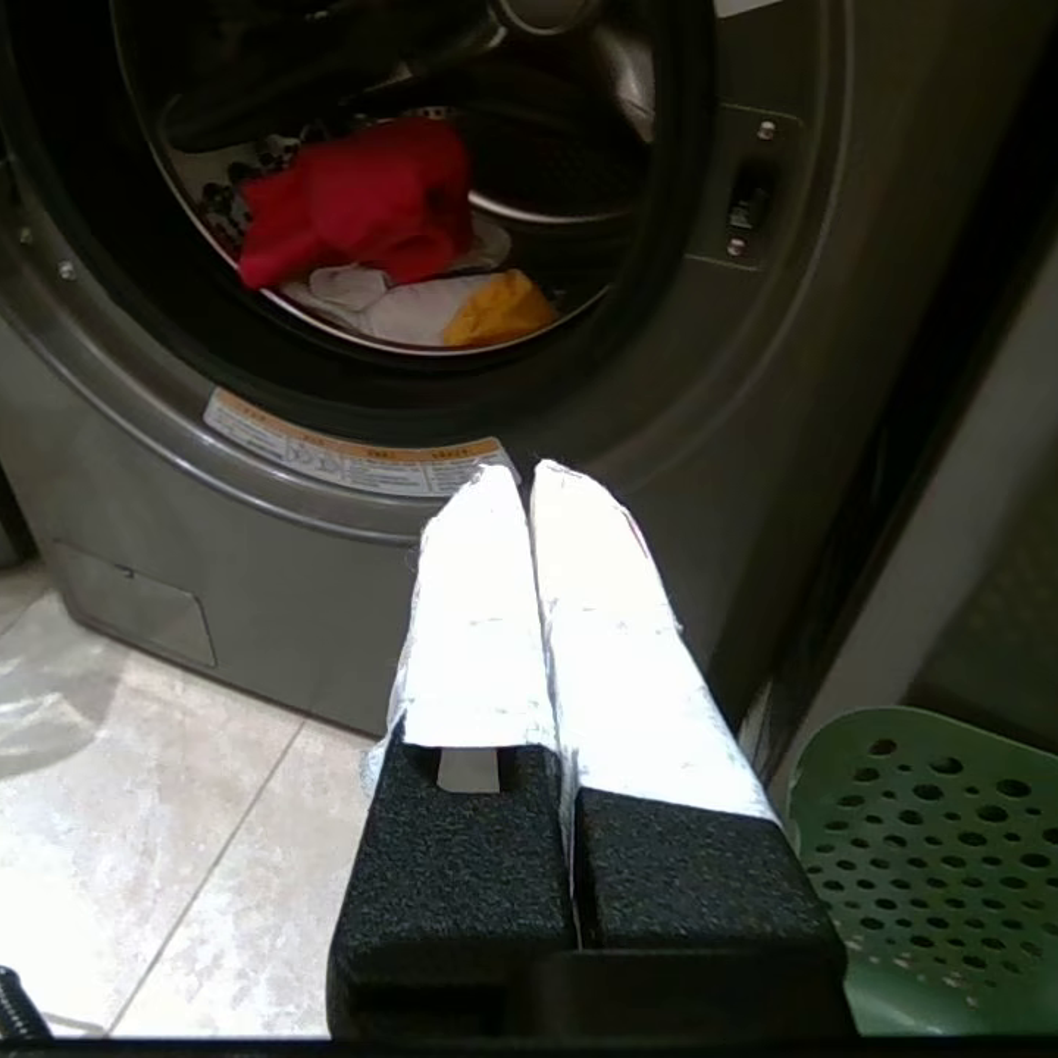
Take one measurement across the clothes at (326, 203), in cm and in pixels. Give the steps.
Actual size ≈ 17.3 cm
Opposite edges: (247, 207), (467, 197)
Size in pixels = √((467 - 247)² + (207 - 197)²) = 220 px
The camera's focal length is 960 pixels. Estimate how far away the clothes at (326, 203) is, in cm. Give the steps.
Distance = focal length × actual size / size in pixels = 960 × 17.3 / 220 = 75.5 cm
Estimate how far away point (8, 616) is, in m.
0.987
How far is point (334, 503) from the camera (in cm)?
69.7
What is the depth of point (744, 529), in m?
0.577
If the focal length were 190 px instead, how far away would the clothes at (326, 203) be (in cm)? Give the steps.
Distance = focal length × actual size / size in pixels = 190 × 17.3 / 220 = 14.9 cm
